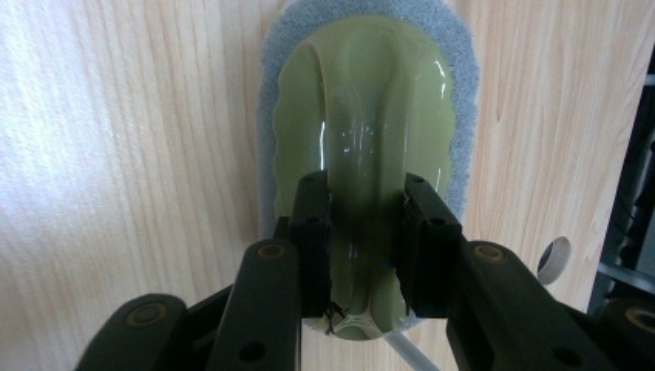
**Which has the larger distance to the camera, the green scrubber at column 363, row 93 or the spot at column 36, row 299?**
the spot at column 36, row 299

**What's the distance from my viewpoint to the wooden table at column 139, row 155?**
approx. 14 cm

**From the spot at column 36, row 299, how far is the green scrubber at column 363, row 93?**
approx. 16 cm

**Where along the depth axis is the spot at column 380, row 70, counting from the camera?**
approx. 9 cm

